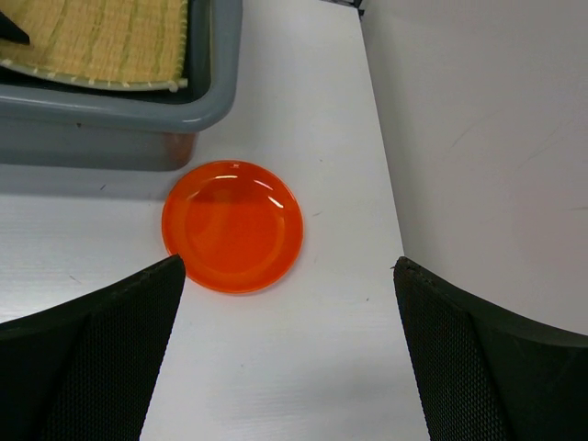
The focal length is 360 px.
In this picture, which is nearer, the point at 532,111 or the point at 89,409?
the point at 89,409

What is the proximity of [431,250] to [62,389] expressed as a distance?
1.411 ft

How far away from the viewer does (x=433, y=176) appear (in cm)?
45.1

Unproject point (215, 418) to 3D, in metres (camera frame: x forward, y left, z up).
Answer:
(0.331, 0.080, -0.186)

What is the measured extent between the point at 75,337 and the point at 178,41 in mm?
445

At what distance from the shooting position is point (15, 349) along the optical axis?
0.205ft

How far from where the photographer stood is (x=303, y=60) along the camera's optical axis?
51.8cm

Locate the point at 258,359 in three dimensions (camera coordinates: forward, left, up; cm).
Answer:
(36.0, 4.4, -14.2)

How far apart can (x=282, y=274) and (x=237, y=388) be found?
12.0 centimetres

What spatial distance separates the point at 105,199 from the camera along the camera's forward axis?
1.207 ft

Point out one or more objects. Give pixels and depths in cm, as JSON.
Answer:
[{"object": "round orange plastic plate", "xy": [232, 226], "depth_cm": 39.8}]

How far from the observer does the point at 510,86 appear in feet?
1.129

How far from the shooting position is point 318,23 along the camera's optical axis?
1.816ft

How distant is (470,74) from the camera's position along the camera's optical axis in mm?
393

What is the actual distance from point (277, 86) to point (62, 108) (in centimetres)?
29.1

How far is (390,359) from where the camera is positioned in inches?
15.79

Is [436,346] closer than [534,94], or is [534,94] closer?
[436,346]

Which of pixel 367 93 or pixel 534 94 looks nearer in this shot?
pixel 534 94
